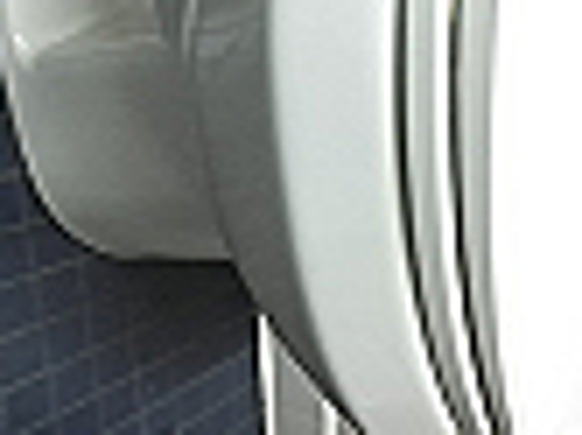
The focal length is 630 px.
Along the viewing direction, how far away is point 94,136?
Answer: From where the picture was taken, point 94,136 is about 52 cm away.
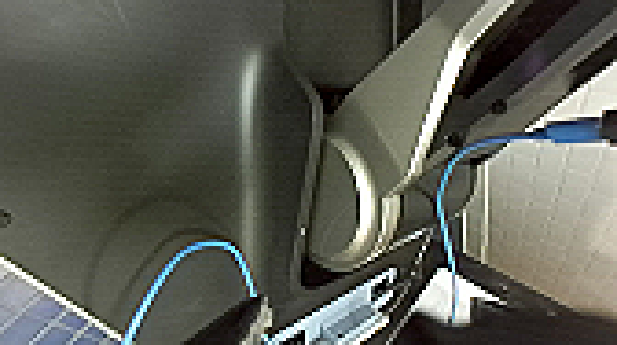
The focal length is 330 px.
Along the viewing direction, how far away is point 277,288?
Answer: From where the picture was taken, point 277,288 is about 30 cm away.
